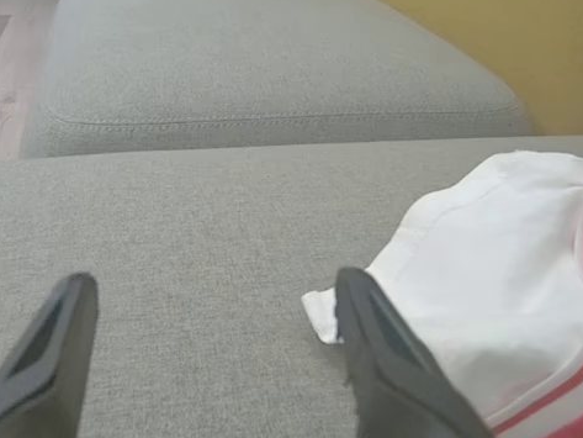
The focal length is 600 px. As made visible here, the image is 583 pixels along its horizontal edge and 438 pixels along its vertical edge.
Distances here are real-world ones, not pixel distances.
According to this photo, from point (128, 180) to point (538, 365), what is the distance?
0.901 ft

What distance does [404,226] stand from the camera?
28.0cm

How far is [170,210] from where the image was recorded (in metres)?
0.350

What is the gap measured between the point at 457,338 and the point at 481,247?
0.066 metres

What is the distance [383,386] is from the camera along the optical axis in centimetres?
8.2

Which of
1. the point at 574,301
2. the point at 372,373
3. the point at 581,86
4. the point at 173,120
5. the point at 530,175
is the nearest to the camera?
the point at 372,373

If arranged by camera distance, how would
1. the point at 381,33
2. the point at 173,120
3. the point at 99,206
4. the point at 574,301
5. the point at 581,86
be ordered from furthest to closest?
1. the point at 381,33
2. the point at 581,86
3. the point at 173,120
4. the point at 99,206
5. the point at 574,301

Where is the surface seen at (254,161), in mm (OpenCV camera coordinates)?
(-27, -41, 434)

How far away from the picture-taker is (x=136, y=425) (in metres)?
0.217

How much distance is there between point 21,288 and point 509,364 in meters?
0.213

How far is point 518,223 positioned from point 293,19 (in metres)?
0.601

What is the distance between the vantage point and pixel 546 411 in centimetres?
20.0

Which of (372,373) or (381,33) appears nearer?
(372,373)

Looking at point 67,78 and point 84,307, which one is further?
point 67,78

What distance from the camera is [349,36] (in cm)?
75.6

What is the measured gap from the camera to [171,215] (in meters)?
0.344

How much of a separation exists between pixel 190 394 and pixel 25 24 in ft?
7.151

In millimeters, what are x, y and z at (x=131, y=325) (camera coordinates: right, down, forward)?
(-71, 47, 260)

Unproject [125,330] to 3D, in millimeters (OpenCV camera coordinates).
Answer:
(-73, 49, 257)

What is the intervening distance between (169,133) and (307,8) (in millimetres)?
375

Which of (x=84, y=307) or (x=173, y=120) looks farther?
(x=173, y=120)

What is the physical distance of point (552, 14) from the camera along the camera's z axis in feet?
2.421

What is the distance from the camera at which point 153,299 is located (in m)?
0.277
